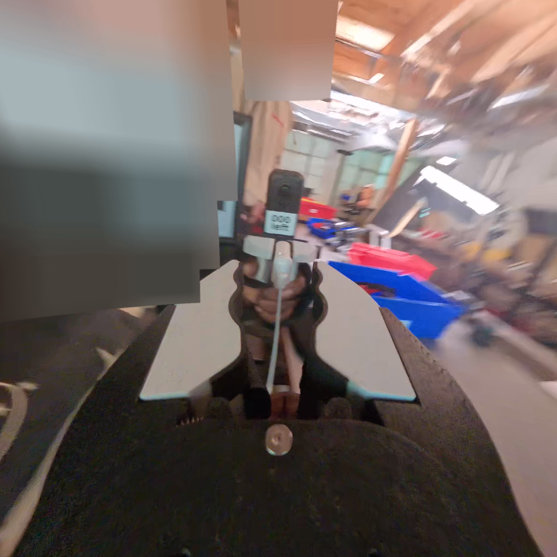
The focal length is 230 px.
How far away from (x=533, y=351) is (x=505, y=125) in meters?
5.686

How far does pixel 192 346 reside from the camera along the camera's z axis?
0.248 feet

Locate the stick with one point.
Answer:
(276, 331)

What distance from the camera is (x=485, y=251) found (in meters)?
0.891

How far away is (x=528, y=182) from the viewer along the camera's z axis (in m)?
4.350

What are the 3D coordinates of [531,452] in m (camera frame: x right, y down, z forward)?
(0.373, 0.256, 0.344)

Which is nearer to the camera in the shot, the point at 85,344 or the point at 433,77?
the point at 85,344

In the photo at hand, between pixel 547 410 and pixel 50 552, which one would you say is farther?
pixel 547 410

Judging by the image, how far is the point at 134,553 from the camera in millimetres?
36

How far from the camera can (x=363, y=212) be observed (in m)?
4.602

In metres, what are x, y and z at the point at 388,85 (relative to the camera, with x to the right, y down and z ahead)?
(2.014, -3.538, 4.276)

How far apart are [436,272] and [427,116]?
327.0cm

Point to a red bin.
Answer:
[392,259]

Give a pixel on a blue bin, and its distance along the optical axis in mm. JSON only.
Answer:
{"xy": [407, 301], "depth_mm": 513}

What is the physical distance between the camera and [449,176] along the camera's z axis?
846 mm

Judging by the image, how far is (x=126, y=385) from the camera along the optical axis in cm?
6.4

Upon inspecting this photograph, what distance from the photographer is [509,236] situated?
11.857 ft

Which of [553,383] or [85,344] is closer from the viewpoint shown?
[85,344]

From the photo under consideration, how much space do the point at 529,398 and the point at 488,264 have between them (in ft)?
6.641

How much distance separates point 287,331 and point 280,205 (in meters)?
0.290
